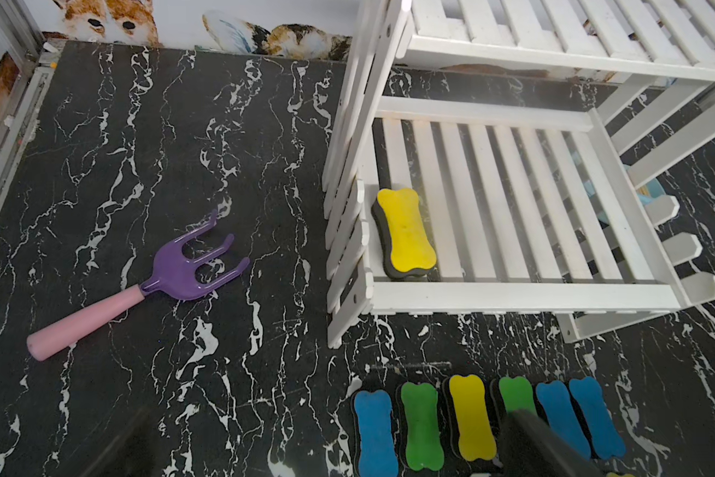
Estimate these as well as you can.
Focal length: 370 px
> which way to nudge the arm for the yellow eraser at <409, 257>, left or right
right
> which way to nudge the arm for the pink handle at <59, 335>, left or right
left
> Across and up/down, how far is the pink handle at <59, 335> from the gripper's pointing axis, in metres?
0.25 to the left, 0.16 down
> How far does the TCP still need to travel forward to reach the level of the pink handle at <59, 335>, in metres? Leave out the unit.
0.20
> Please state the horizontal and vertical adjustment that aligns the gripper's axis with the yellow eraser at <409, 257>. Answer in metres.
0.06 to the right, 0.06 down
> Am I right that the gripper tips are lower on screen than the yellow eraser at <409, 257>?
yes
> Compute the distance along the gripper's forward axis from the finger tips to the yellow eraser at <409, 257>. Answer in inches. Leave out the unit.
7
